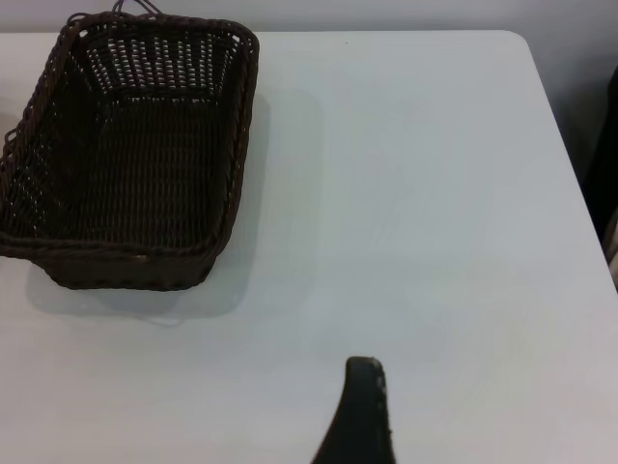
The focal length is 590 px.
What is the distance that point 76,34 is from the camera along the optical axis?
0.582 m

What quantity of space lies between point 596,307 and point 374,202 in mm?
217

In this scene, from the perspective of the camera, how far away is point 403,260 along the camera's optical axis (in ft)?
1.768

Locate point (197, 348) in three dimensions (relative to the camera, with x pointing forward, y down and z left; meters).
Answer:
(0.490, 0.093, 0.088)

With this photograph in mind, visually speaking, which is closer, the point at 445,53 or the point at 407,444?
the point at 407,444

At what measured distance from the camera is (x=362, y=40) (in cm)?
70.0

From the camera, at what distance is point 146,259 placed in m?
0.448

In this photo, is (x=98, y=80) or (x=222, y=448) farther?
(x=98, y=80)

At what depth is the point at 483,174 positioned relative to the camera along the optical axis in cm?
59.5

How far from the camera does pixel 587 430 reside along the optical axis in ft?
1.511

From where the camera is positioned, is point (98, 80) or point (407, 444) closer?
point (407, 444)

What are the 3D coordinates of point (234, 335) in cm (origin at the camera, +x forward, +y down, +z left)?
(49.6, 8.4, 5.9)

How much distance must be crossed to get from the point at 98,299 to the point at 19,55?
34.3cm

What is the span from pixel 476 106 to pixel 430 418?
349 millimetres

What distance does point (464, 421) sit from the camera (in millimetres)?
462

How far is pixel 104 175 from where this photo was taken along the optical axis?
58.7cm

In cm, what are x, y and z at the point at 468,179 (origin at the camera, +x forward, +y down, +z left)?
(59.1, -5.8, -16.5)

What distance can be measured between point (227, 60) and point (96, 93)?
14.6 cm

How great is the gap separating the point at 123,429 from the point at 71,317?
0.110 meters

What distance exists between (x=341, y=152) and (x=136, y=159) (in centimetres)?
20.9

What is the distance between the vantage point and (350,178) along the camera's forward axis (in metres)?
0.589
